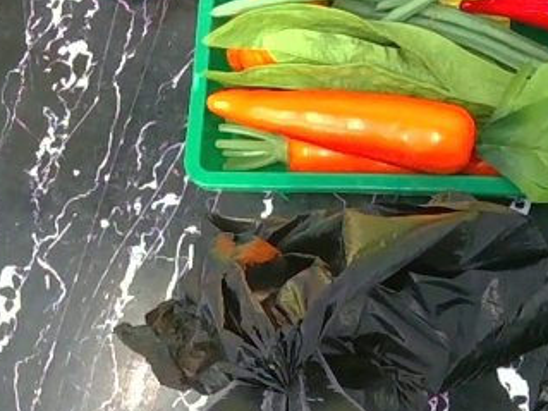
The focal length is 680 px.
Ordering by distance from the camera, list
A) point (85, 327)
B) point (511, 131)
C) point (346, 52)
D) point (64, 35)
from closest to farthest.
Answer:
point (511, 131) → point (346, 52) → point (85, 327) → point (64, 35)

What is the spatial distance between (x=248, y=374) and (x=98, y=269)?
0.434 m

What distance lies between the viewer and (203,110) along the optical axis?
1.532 feet

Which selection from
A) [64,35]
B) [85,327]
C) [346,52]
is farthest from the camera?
[64,35]

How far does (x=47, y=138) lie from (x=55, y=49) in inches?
2.97

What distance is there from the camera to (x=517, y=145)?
0.416 m

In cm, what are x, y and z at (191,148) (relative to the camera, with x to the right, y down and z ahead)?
(-5.6, -3.8, 46.4)

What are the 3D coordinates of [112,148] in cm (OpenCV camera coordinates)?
(-12.8, -4.4, 54.4)

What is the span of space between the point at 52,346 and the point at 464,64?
367 mm

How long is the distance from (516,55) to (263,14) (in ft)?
0.550

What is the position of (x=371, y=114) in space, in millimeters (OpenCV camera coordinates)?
(61, -56, 426)

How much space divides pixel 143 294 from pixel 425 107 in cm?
25.2

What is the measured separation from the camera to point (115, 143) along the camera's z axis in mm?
544

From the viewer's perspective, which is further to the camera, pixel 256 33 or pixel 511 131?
pixel 256 33

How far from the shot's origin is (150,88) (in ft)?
1.795

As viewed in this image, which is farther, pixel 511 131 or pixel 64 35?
pixel 64 35

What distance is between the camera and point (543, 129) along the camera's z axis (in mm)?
410

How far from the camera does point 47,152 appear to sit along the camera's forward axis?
0.555 metres

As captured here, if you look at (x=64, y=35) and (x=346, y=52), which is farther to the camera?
(x=64, y=35)

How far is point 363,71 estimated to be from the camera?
0.436 m

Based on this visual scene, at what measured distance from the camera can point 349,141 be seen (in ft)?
1.421

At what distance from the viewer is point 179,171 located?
0.529m

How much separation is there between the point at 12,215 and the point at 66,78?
0.393 feet
